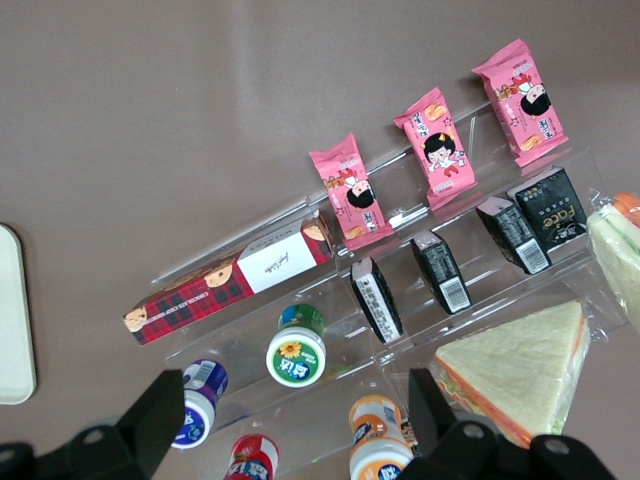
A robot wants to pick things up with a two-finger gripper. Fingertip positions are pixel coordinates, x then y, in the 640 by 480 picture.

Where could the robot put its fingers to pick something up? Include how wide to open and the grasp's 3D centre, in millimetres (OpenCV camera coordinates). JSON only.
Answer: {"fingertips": [[399, 167], [466, 131]], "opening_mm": 86, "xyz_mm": [125, -105, 444]}

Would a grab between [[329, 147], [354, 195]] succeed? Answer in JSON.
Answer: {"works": false, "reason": "finger_hits_object"}

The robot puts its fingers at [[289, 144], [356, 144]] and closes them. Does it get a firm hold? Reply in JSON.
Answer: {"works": false, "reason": "slips"}

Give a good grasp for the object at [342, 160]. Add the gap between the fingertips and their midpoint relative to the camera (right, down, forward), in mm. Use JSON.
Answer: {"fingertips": [[317, 183], [366, 159]], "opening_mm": 64, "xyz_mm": [21, -81, 452]}

